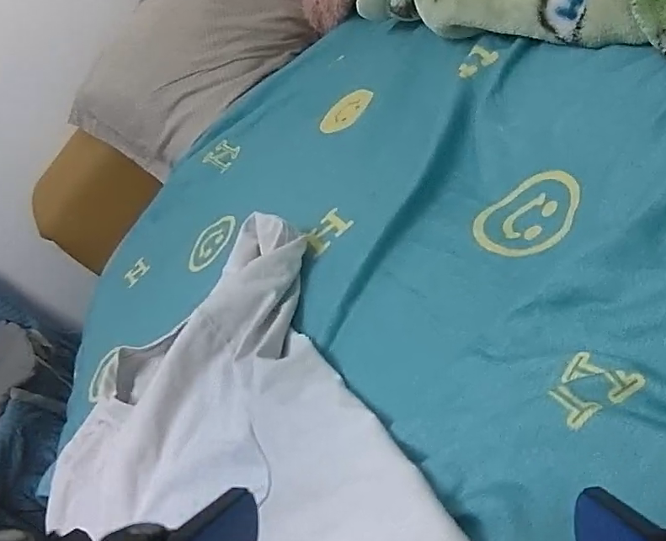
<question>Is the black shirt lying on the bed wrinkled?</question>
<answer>The shirt is white, not black, and it is wrinkled.</answer>
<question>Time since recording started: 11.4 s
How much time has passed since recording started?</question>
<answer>11.4 seconds have passed since recording started.</answer>
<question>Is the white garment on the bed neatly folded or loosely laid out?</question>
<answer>Loosely laid out</answer>
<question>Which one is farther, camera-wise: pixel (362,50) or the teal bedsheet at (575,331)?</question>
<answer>pixel (362,50)</answer>
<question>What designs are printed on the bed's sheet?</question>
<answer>It has yellow smiley faces and yellow letter H shapes.</answer>
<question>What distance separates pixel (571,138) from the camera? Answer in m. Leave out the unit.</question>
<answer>0.38</answer>
